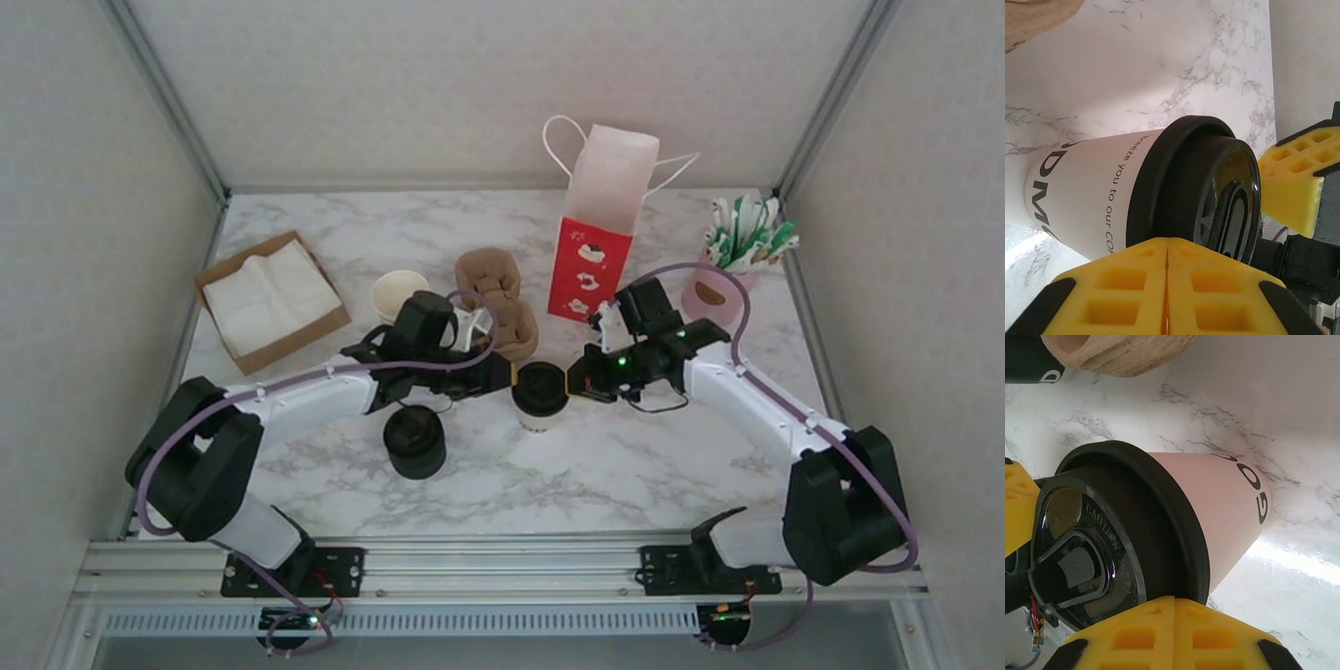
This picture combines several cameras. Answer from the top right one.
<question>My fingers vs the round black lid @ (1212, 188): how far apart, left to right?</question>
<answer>17 millimetres to the right.</answer>
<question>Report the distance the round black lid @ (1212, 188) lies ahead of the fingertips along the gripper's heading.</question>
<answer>21 millimetres.</answer>
